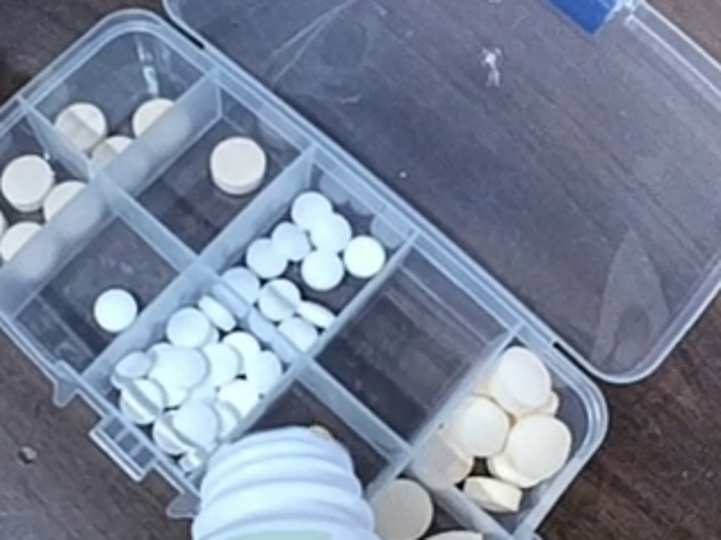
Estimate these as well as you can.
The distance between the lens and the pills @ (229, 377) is 14.2 cm.
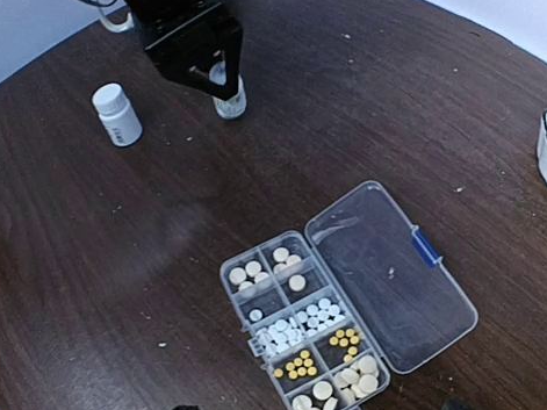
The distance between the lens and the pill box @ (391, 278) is 27.3 cm.
